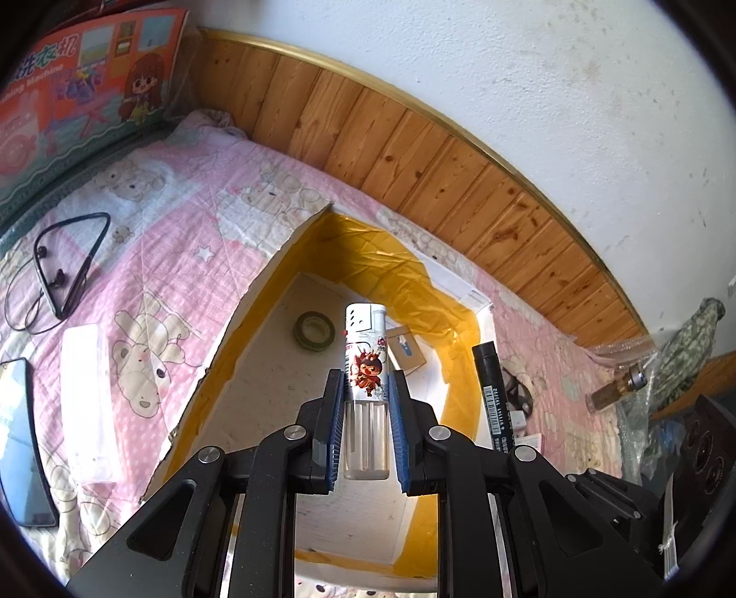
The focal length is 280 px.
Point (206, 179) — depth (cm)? 38.1 cm
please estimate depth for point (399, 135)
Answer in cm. 45.8 cm
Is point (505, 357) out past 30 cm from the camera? Yes
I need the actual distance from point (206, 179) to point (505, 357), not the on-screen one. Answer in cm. 60.3 cm
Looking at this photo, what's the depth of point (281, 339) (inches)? 11.7 in
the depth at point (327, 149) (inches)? 19.9 in
